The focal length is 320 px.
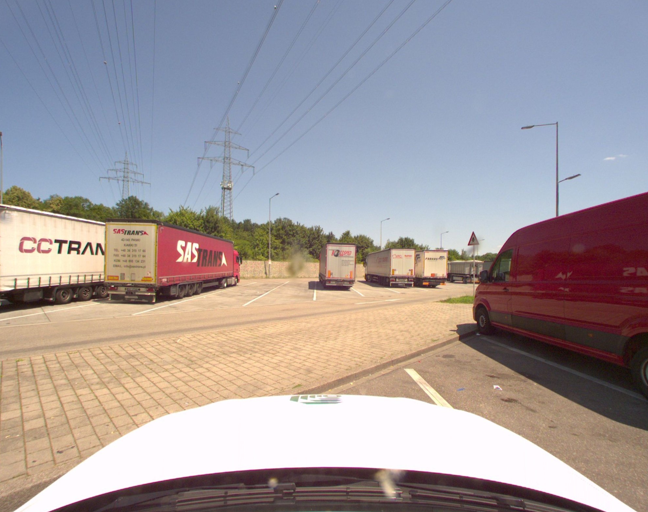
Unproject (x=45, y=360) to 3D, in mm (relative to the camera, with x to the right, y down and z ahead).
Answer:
(-4478, 1649, 4805)

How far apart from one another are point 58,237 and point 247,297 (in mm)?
9597

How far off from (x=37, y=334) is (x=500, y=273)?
38.7ft

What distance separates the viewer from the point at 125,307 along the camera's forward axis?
13.9m

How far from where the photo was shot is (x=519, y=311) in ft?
21.3

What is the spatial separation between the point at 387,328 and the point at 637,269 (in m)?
5.08

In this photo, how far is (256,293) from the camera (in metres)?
22.4

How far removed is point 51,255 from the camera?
13324 millimetres

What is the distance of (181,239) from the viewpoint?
57.4 ft

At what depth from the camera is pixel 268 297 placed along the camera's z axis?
19472 mm

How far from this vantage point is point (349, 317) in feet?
32.9

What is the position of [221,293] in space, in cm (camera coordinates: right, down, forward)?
(-711, 257, 2134)

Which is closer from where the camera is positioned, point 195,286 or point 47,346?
point 47,346

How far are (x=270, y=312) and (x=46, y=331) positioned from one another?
683 centimetres

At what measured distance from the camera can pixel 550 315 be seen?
5.59 metres

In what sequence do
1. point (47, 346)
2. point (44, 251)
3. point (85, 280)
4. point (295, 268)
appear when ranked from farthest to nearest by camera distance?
1. point (295, 268)
2. point (85, 280)
3. point (44, 251)
4. point (47, 346)

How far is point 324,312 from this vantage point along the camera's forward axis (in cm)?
1230

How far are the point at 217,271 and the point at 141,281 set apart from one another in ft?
29.5

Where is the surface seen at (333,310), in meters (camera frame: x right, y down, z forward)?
(0.36, 2.24, 13.13)

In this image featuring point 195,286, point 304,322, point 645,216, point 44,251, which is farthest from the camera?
point 195,286

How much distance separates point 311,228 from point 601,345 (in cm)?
5685

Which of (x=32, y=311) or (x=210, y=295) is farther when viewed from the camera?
(x=210, y=295)

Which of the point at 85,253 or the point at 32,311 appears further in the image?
the point at 85,253
